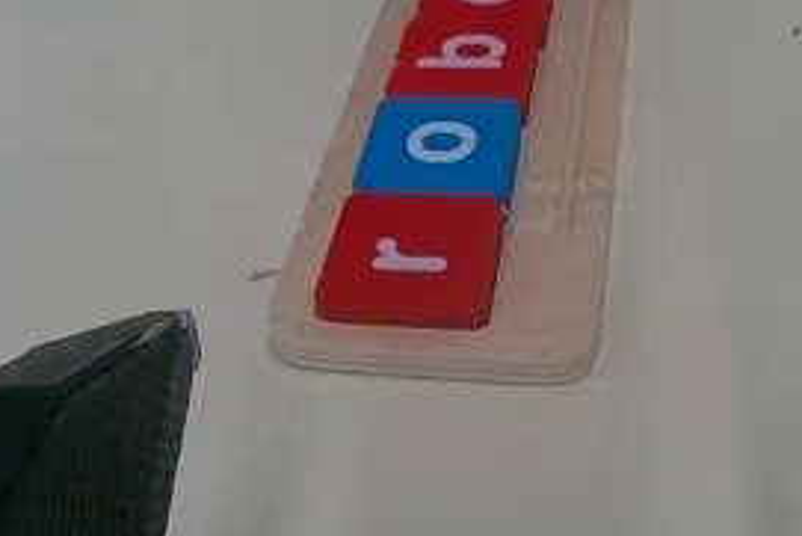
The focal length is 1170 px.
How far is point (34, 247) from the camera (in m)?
0.236
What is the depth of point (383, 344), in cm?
20.5
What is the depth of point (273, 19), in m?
0.293
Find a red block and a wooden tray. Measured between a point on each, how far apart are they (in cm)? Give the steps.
Red block: pixel (412, 262), depth ≈ 21.3 cm
Wooden tray: pixel (548, 300), depth ≈ 21.1 cm
Difference across the image ≈ 2.6 cm
Depth difference = 21.3 - 21.1 = 0.2 cm
Distance = sqrt(difference across the image^2 + depth difference^2) = sqrt(2.6^2 + 0.2^2) = 2.6 cm
